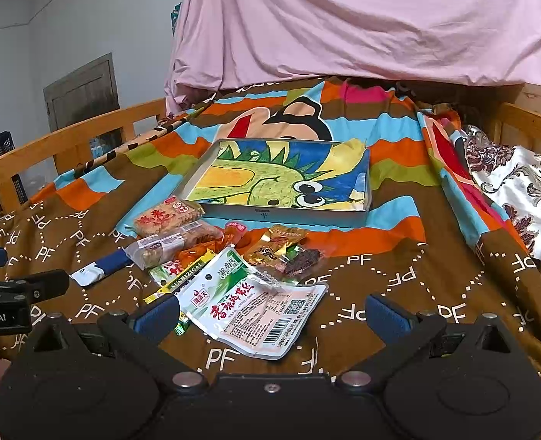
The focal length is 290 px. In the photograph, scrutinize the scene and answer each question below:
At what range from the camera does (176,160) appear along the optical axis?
638mm

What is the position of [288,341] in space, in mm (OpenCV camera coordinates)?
(15, 104, 232)

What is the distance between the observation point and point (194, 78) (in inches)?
36.11

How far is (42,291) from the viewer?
5.58 inches

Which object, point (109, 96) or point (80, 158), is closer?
point (80, 158)

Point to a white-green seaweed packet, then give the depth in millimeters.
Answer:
(248,304), 300 millimeters

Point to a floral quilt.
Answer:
[531, 193]

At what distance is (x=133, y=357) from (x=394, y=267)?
0.305m

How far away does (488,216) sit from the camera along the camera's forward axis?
0.294m

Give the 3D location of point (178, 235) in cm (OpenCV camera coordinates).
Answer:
(-13.0, 2.2, 39.5)

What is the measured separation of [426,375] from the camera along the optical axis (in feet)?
0.167

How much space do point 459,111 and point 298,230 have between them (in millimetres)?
702

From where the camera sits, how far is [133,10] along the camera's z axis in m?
1.135

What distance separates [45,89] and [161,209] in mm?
2235

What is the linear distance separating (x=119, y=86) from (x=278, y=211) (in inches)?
59.47

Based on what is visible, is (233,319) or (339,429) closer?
(339,429)

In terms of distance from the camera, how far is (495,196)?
0.376 meters

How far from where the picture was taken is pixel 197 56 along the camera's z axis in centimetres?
92.3

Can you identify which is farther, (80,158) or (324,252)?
(80,158)
